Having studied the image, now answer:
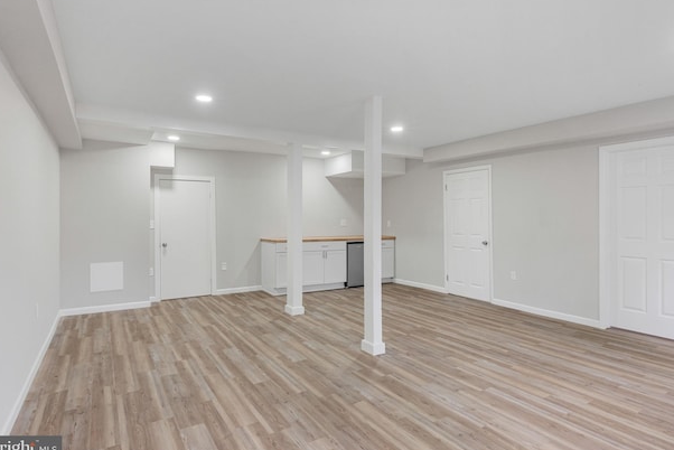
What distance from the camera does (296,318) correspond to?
4.76 meters

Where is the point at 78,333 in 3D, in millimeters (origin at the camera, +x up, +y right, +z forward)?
(-1207, -2884, 4157)

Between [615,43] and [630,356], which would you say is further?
[630,356]

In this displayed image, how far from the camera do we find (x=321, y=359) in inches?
132

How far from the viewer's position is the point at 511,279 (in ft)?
17.1

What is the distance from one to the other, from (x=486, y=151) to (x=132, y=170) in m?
5.03

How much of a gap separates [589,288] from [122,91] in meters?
5.41

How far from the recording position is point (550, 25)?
2.19 meters

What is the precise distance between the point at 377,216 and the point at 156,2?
7.56ft

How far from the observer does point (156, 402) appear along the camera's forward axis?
8.49 ft

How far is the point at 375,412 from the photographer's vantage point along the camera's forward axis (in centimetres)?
243

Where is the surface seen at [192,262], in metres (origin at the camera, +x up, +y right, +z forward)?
(-0.61, -2.35, 5.99)

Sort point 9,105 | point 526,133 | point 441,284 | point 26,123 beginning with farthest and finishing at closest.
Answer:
point 441,284
point 526,133
point 26,123
point 9,105

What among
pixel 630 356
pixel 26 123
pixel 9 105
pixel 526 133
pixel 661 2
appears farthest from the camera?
pixel 526 133

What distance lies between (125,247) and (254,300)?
6.45ft

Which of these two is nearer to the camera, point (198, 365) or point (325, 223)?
point (198, 365)

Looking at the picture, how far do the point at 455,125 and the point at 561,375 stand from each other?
3.03 metres

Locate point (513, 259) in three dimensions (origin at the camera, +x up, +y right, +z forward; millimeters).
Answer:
(-484, 2509, 5180)

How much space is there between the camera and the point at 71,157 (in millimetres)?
4865

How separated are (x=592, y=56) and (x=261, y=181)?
5.09 meters

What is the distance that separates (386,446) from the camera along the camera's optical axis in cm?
206

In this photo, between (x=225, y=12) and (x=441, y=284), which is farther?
(x=441, y=284)

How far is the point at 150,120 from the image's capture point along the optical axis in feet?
13.2
